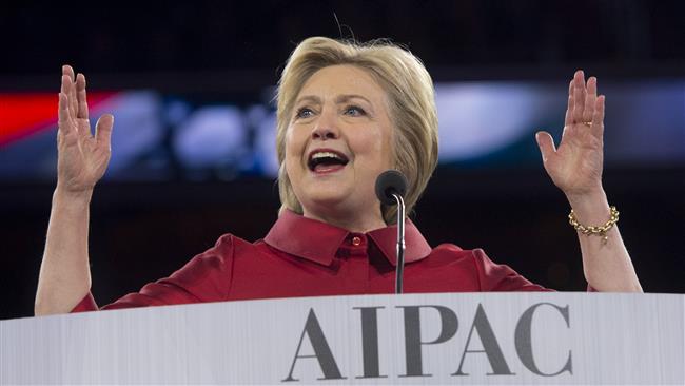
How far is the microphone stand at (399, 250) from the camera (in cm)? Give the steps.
Edge pixels: (399, 195), (401, 294)
Actual span parallel to the image plane ≈ 10.7 cm
Span in the image = √((401 − 399)² + (294 − 195)²) = 99 px
Focal length ≈ 6640 px
Depth = focal length × actual span / span in the image = 6640 × 10.7 / 99 = 717.7 cm
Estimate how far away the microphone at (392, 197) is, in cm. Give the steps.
Edge pixels: (395, 169), (395, 293)
Actual span parallel to the image plane ≈ 13.5 cm
Span in the image = 293 − 169 = 124 px
Depth = focal length × actual span / span in the image = 6640 × 13.5 / 124 = 722.9 cm
